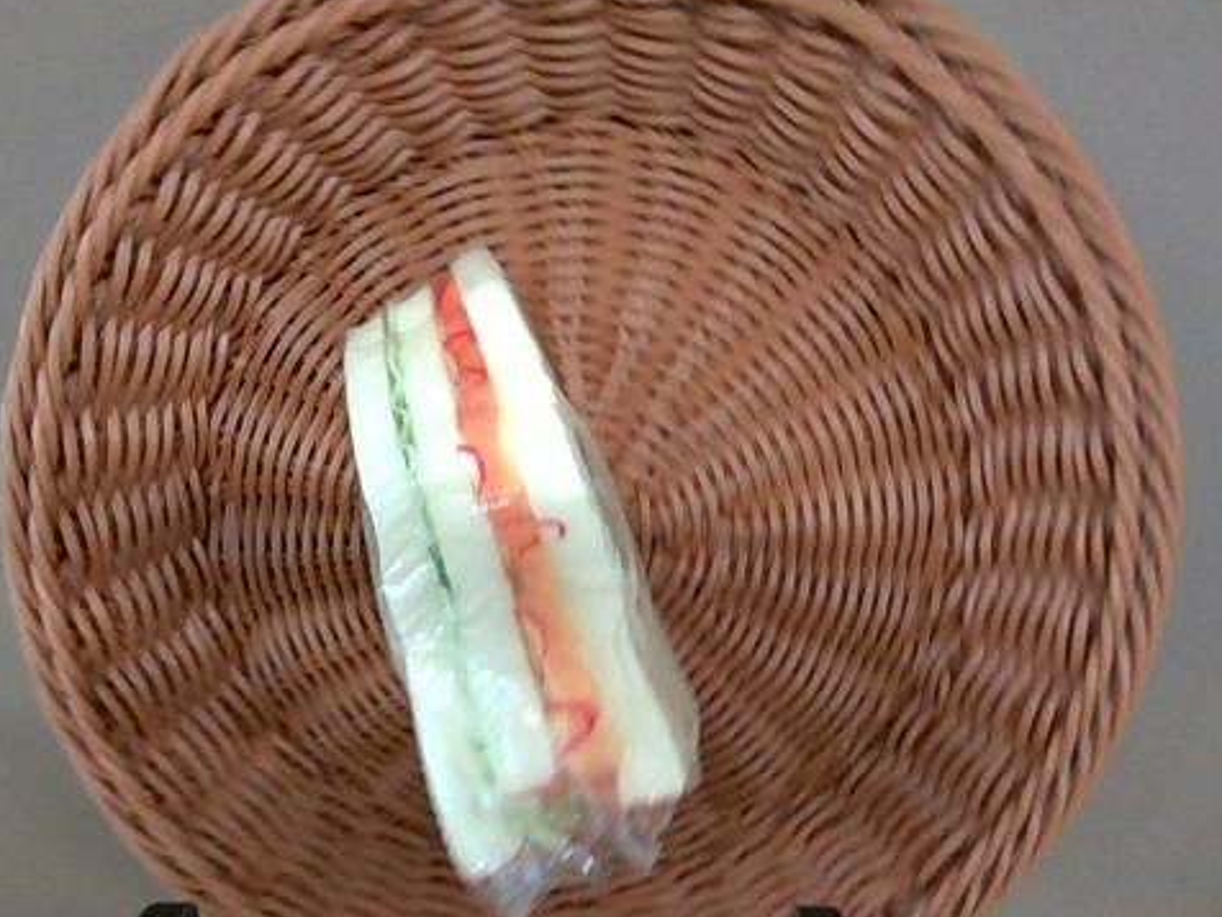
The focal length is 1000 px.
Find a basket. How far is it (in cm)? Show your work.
Position in the image: (822, 268)
Opposite edges: (3, 516), (1177, 516)
Span in pixels = 1177 - 3 = 1174 px
Actual span ≈ 28.8 cm
Distance = focal length × actual span / span in pixels = 1000 × 28.8 / 1174 = 24.5 cm
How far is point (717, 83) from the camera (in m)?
0.243
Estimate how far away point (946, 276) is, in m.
0.256
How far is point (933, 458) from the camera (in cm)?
27.9
